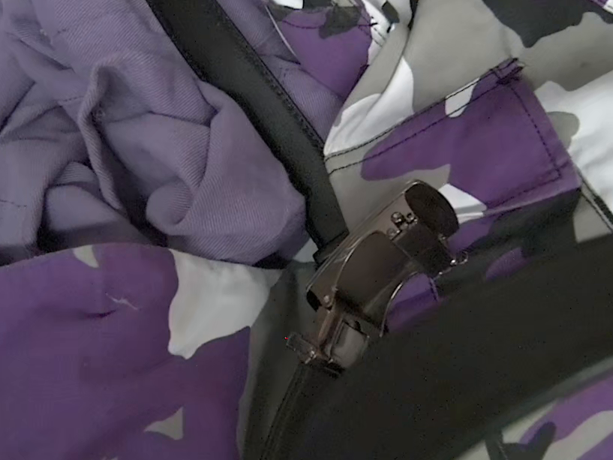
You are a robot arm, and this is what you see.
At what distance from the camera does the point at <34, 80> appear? About 313 millimetres.
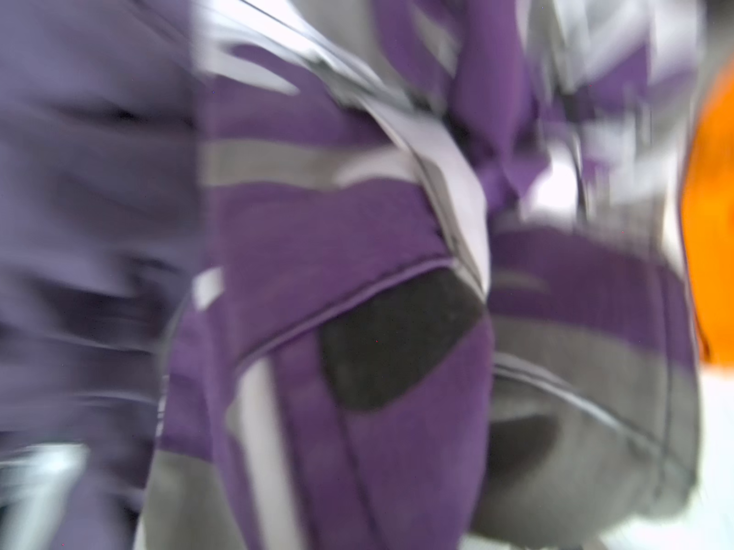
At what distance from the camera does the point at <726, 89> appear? About 229 millimetres.
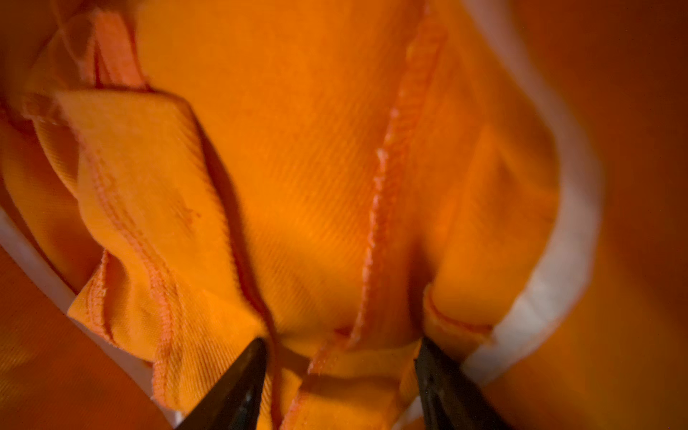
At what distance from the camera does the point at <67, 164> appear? About 97 millimetres.
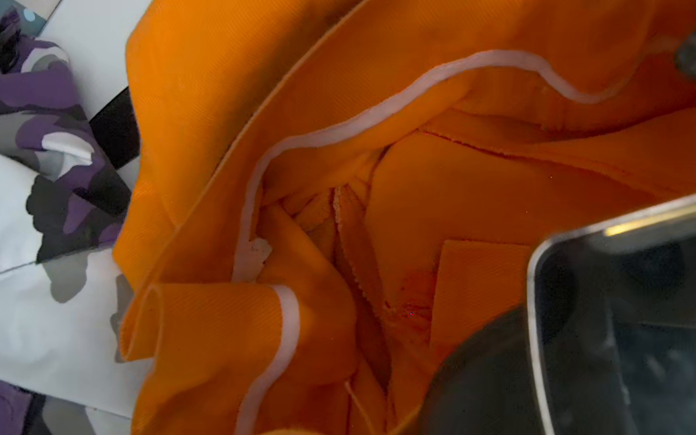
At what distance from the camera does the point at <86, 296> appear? About 232 millimetres.
